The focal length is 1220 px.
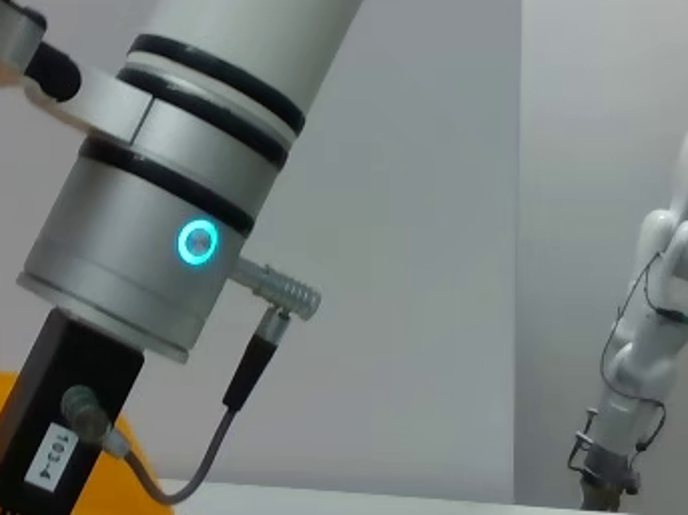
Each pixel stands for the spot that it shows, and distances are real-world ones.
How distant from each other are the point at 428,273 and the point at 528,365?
179.5 cm

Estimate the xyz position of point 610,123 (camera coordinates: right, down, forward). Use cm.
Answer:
(52.5, -26.7, 250.1)

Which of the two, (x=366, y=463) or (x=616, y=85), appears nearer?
(x=366, y=463)

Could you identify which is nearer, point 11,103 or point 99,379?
point 99,379

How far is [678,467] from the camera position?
2343 mm

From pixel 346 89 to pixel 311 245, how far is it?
0.348 feet

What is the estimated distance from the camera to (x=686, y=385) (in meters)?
2.322

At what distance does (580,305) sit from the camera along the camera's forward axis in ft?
8.373

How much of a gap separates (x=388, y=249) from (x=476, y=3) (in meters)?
0.167

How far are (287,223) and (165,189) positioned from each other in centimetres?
46.2

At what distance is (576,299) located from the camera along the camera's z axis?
2.549 m

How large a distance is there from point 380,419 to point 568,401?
71.53 inches

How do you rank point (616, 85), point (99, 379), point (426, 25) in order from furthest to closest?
point (616, 85) > point (426, 25) > point (99, 379)

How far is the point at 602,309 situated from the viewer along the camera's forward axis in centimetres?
255.5

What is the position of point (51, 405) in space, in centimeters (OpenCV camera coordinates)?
(-8.7, 4.4, 35.8)

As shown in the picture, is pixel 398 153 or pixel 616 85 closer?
pixel 398 153

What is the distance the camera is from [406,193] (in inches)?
31.76

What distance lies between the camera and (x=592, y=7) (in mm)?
2480

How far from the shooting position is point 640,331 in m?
1.918

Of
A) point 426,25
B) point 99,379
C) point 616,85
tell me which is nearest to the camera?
point 99,379

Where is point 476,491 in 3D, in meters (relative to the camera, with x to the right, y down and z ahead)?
(0.086, 0.154, 0.815)

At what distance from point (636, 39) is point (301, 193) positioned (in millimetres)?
1808

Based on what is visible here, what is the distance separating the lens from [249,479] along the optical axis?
83.7cm
